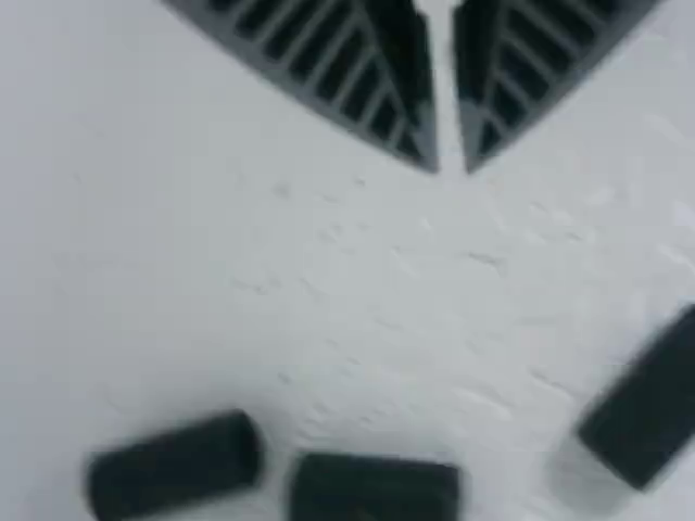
Judging by eye, the sleeves at (173,466) are 20.4 cm from the camera.
The depth at the spot at (60,462) is 22.0 cm.
From where the picture was taken, the spot at (106,330) is about 22.2 cm away.
The spot at (180,452) is at a depth of 20.4 cm.
Relative to the camera, the spot at (52,503) sits at a depth of 22.0 cm.
